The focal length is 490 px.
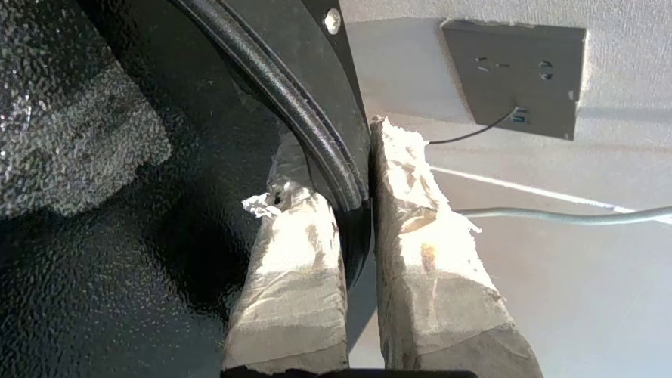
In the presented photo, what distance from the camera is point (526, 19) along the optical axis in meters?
0.30

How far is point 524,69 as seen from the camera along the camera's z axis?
1.135 ft

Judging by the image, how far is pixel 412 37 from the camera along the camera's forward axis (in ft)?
1.16

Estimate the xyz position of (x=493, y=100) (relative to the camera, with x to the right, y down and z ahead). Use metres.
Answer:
(0.130, -0.073, 0.400)

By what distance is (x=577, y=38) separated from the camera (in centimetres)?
30.2

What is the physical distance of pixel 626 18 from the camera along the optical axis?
0.28 meters

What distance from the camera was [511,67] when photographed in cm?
34.9

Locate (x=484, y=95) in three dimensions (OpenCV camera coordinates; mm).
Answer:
(121, -77, 397)

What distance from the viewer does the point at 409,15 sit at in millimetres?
329

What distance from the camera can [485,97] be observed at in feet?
1.31

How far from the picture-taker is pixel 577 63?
12.79 inches
